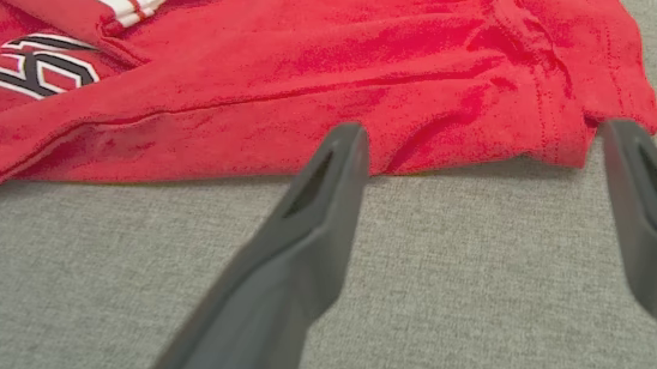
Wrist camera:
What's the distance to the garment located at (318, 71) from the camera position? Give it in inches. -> I'd estimate 10.3 in.
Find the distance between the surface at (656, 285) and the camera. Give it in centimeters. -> Approximately 7.9 cm.
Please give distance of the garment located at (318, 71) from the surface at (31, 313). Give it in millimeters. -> Roughly 140 mm.
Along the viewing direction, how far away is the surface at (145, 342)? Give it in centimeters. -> The depth is 23.9 cm.
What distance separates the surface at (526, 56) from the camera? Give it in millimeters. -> Estimated at 253 mm.
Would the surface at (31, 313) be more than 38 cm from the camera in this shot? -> No.
